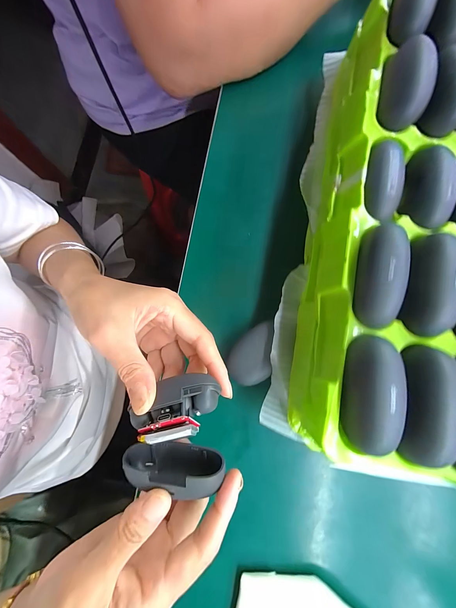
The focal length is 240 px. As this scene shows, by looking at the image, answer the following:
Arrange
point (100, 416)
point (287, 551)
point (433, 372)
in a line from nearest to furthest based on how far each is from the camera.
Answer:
point (433, 372) < point (287, 551) < point (100, 416)

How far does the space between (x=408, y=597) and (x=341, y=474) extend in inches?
4.25

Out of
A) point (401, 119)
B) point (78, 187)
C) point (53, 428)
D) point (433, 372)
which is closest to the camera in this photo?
point (433, 372)

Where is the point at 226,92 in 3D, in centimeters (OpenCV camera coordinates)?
(-0.2, -26.3, 30.9)

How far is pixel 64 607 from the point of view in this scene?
0.120 meters

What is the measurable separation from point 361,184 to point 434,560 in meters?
0.326

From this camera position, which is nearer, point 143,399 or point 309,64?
point 143,399

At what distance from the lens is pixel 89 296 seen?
0.599ft

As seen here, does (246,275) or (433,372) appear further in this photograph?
(246,275)

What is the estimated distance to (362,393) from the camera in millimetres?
135

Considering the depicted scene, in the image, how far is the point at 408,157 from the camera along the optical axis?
7.13 inches

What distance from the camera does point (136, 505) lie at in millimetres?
150

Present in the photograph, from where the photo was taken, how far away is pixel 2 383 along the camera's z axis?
207 millimetres

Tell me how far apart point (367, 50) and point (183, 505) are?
1.279 ft

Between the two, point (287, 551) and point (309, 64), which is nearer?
point (287, 551)

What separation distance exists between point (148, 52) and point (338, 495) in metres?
0.481

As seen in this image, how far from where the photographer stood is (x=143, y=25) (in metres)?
0.244

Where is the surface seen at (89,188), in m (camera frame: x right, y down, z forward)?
(-0.582, -0.483, 1.041)

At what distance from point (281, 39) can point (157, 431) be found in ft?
1.330

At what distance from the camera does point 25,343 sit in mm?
233

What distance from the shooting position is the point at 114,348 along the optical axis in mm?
162

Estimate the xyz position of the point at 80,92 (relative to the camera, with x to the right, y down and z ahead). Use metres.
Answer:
(-0.269, -0.385, 0.458)

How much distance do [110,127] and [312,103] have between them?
0.381m
